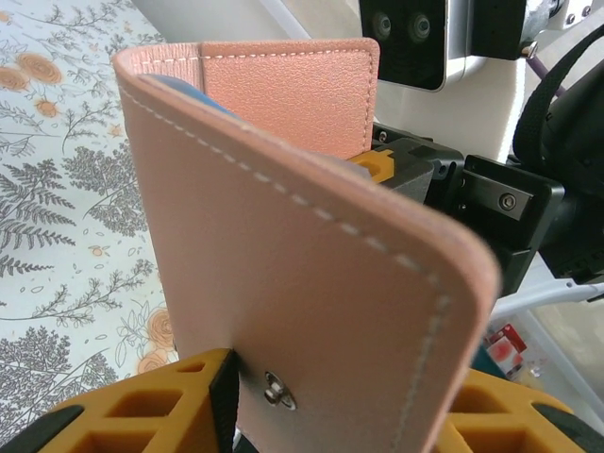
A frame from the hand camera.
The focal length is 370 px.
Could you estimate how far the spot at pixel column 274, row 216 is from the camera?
5.7 cm from the camera.
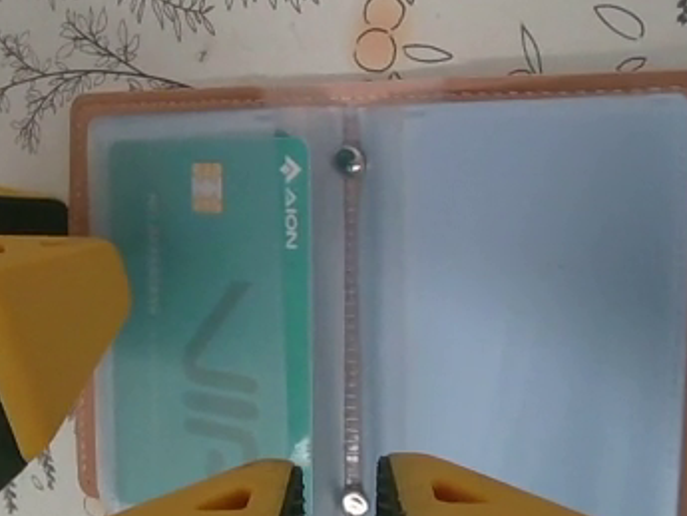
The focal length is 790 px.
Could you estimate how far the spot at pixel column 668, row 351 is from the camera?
13.8 cm from the camera.
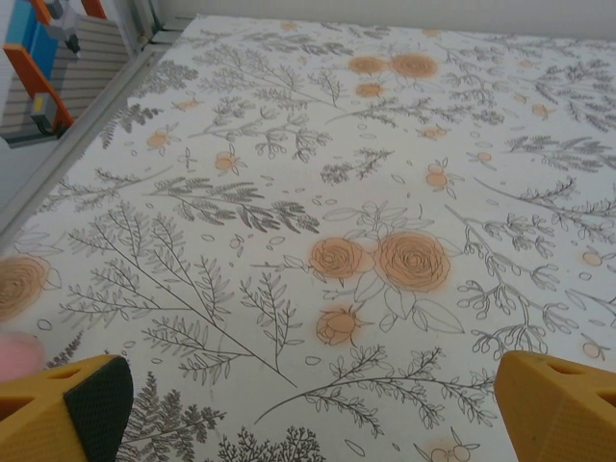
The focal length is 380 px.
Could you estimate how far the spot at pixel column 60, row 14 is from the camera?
33.8 cm from the camera.
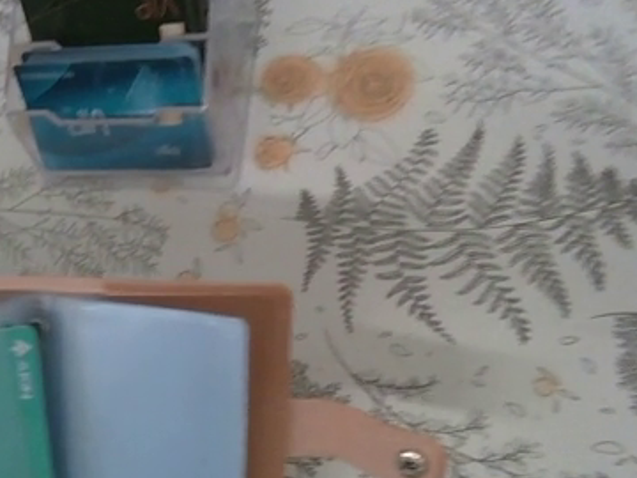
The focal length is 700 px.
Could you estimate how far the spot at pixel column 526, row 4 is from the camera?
33.8 cm from the camera.
